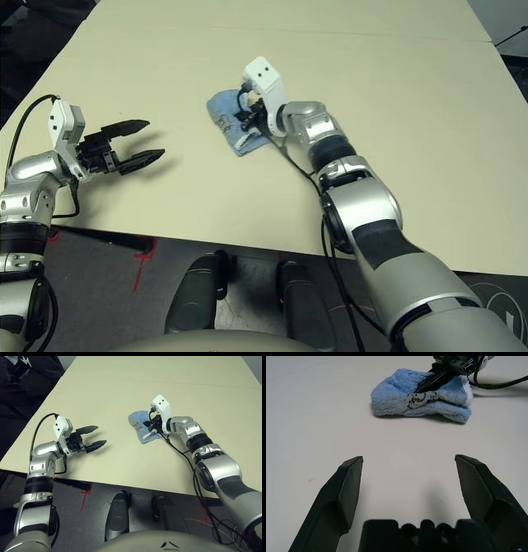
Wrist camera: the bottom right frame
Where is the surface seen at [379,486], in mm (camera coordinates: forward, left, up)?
(195, 21, -38)

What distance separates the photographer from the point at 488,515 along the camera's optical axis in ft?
0.266

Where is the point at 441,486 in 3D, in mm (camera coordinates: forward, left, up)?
(194, -54, -38)

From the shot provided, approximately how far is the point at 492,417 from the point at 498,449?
0.080 meters

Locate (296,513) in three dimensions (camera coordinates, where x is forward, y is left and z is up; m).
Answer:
(0.171, 0.107, -0.063)

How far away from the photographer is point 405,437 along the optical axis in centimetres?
25.2

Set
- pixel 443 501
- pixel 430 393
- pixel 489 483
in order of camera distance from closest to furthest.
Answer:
pixel 489 483, pixel 443 501, pixel 430 393

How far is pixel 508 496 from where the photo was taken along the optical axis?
0.077 m

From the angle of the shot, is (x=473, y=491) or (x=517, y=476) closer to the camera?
(x=473, y=491)

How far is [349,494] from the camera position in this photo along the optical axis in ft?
0.307

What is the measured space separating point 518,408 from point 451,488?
0.759 ft

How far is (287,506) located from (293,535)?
1.39 inches

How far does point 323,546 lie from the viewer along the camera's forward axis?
0.070 m

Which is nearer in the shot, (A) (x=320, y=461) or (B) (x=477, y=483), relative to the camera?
(B) (x=477, y=483)

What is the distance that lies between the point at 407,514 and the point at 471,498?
0.089 meters

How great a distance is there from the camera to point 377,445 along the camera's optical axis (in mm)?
242

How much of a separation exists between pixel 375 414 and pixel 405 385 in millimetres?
73

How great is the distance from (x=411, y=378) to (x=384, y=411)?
7.0cm

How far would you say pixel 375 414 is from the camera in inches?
11.17

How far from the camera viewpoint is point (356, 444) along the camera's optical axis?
24.4 centimetres

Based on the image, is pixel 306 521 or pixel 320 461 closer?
pixel 306 521

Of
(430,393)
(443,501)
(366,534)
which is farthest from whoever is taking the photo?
(430,393)

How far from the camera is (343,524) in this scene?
0.287 feet
